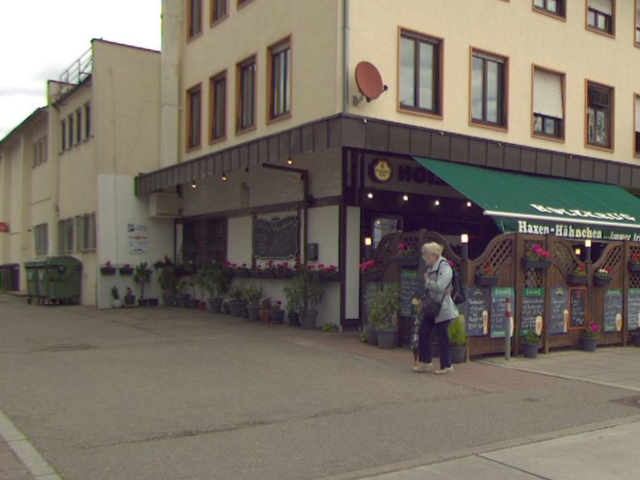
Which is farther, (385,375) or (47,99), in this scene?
(47,99)

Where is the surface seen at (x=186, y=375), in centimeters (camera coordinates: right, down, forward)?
(-158, 161, 925)

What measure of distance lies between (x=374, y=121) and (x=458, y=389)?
217 inches

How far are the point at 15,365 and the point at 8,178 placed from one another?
89.1ft

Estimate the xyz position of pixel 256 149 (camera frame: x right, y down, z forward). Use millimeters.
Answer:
(-1199, -1699, 14843)

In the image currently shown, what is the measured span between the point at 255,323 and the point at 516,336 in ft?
20.5

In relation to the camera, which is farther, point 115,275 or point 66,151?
point 66,151

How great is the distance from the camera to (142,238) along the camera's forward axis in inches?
868

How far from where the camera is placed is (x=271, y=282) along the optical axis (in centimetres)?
1687

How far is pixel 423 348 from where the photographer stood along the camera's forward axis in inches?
384

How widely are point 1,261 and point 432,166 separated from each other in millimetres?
27716

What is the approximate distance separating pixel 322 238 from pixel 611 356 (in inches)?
247

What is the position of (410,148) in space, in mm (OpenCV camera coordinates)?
(1592, -1538, 12726)

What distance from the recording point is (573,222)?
11915 mm

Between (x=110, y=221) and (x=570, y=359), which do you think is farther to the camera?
(x=110, y=221)

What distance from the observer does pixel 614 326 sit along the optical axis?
12200 millimetres

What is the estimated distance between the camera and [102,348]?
39.6 feet

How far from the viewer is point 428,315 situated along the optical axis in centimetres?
972

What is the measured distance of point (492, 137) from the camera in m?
13.6

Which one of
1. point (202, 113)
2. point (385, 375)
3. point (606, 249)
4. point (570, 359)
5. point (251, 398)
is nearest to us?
point (251, 398)

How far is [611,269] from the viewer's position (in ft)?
39.8

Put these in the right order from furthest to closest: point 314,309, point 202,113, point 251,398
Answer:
point 202,113
point 314,309
point 251,398

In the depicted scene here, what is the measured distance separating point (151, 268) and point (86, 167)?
12.0ft
